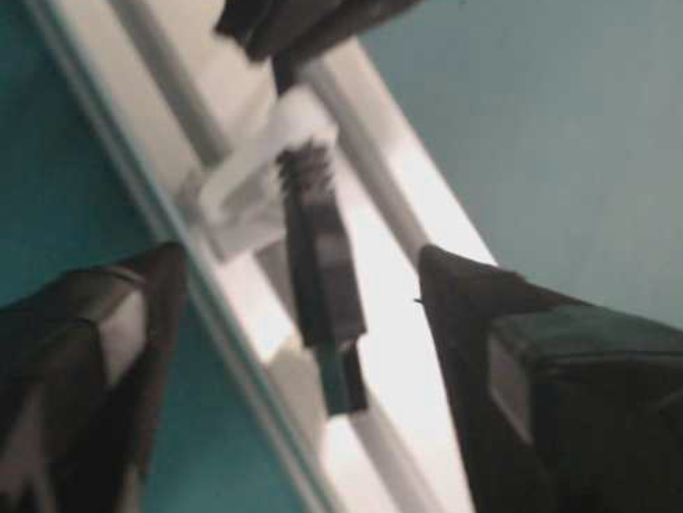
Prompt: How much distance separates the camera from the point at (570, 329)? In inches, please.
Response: Estimated at 4.2 inches.

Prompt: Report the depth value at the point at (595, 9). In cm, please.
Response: Around 25.6 centimetres.

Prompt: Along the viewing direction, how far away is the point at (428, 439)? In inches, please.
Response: Around 7.1 inches.

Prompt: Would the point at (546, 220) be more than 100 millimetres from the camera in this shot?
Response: yes

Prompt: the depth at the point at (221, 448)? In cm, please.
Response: About 19.8 centimetres.

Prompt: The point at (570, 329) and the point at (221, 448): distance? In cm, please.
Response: 11.2 centimetres or so.

